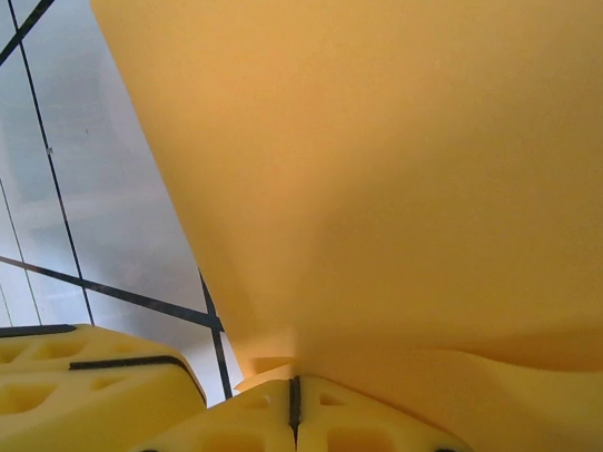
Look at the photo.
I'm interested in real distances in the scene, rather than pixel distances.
Query: Distance between pixel column 118, row 304 and pixel column 379, row 69 please
Result: Straight line: 13.4 cm.
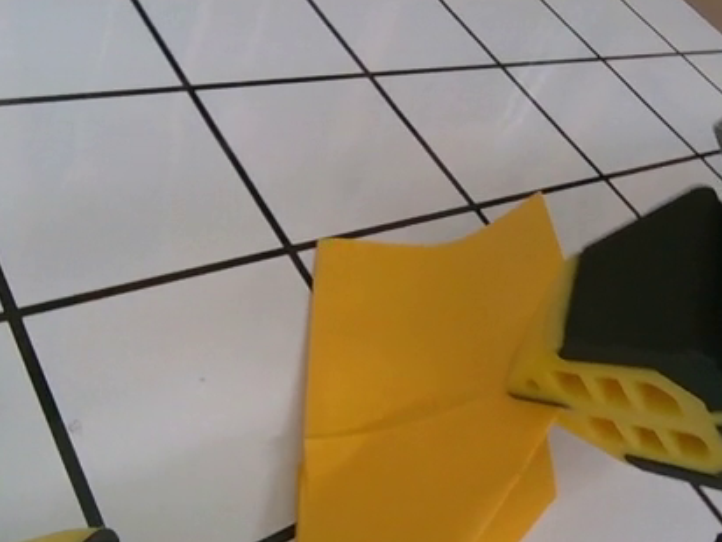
Query: Distance between pixel column 642, row 395 and pixel column 573, row 25 please
Result: Straight line: 41.8 cm.
